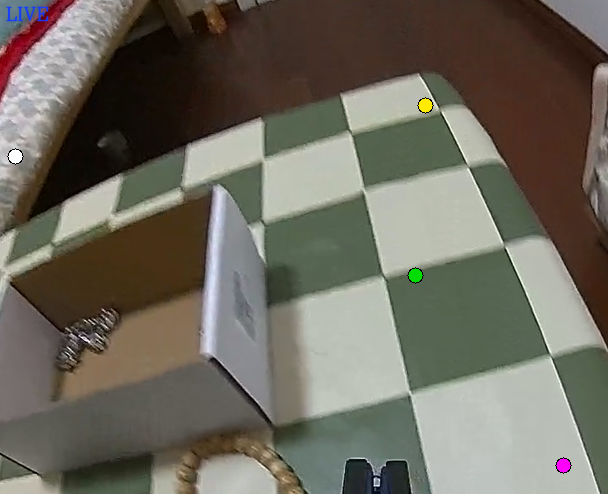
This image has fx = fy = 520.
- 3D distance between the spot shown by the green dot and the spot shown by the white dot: 720 mm
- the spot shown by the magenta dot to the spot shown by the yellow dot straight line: 311 mm
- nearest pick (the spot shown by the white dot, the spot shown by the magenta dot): the spot shown by the magenta dot
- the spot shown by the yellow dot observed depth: 417 mm
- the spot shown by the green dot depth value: 297 mm
